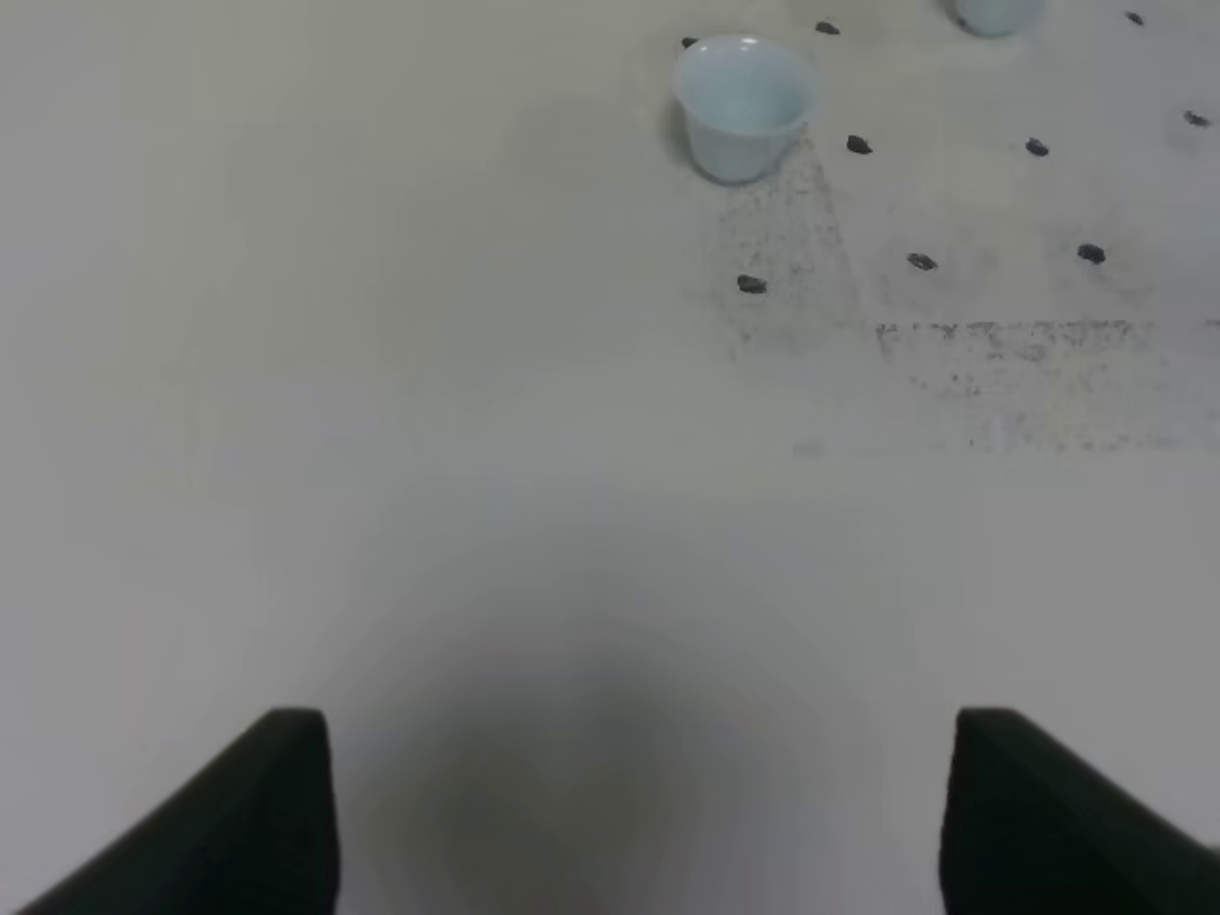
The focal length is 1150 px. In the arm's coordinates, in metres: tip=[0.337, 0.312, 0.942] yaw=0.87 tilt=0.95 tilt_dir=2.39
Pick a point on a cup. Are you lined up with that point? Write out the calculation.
Cup: pixel (748, 94)
Going straight down, the gripper lands: below the picture
Error right in the picture: about 0.066 m
Error up in the picture: about 0.336 m
Picture right, in the arm's axes = (cos(yaw), sin(yaw)) = (cos(0.87), sin(0.87)) = (0.645, 0.764)
Picture up, in the arm's axes = (-sin(yaw), cos(yaw)) = (-0.764, 0.645)
Move = error right * picture right + error up * picture up = 0.066 * (0.645, 0.764) + 0.336 * (-0.764, 0.645) = (-0.214, 0.267) m
Goal = tip + move = (0.337, 0.312) + (-0.214, 0.267) = (0.123, 0.579) m
Length of the move = sqrt((-0.214)^2 + 0.267^2) = 0.342 m
Lined up (within 0.02 m)? 0.342 >= 0.02, so no
